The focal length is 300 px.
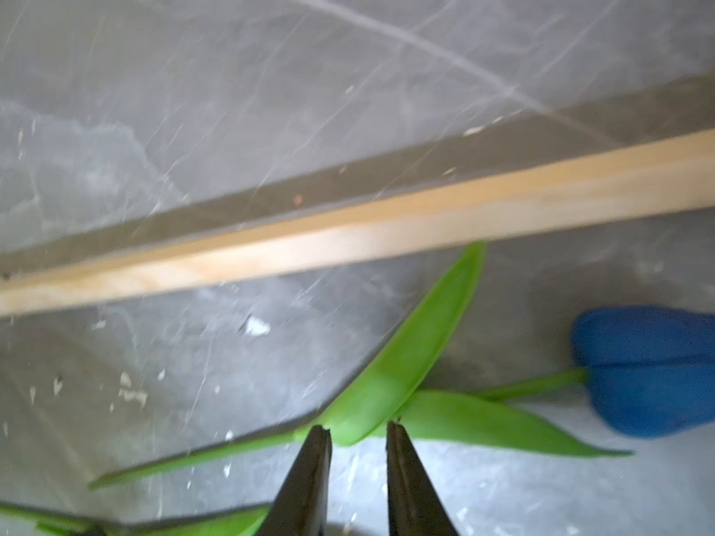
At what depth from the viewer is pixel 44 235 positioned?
209mm

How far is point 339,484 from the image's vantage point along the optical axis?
0.142 m

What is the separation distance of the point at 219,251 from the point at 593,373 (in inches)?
5.50

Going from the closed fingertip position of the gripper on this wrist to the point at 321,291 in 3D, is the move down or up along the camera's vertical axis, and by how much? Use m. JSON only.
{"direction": "up", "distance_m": 0.041}

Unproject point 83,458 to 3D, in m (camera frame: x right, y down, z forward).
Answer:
(-0.182, 0.118, 0.195)

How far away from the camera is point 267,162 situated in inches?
6.16

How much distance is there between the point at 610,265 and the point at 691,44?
0.248ft

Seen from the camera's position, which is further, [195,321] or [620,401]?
[195,321]

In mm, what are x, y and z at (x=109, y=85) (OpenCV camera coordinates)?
(-160, -110, 191)

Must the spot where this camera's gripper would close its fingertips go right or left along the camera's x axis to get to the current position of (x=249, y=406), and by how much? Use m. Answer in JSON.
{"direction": "left", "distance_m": 0.056}

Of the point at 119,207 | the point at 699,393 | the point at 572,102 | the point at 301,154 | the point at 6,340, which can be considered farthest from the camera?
the point at 6,340

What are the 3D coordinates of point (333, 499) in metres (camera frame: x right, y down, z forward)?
(-0.012, 0.103, 0.143)

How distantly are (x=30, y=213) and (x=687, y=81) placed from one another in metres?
0.370

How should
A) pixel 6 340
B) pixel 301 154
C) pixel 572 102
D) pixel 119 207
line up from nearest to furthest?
pixel 572 102 → pixel 301 154 → pixel 119 207 → pixel 6 340

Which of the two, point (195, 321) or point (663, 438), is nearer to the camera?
point (663, 438)

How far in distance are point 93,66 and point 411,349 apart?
0.262 meters

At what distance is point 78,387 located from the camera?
19.7 centimetres

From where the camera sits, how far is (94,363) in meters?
0.193

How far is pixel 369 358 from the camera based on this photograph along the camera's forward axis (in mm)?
139

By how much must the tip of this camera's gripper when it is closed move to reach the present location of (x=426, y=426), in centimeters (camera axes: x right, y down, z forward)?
(2.9, 0.9, 2.8)

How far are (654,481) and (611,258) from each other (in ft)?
0.246

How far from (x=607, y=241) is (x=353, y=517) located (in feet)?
0.502

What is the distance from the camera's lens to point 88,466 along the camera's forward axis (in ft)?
0.636

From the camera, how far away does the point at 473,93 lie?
128mm

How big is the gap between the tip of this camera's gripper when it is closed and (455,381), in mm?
55

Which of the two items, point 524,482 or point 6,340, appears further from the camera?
point 6,340

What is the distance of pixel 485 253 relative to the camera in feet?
0.408
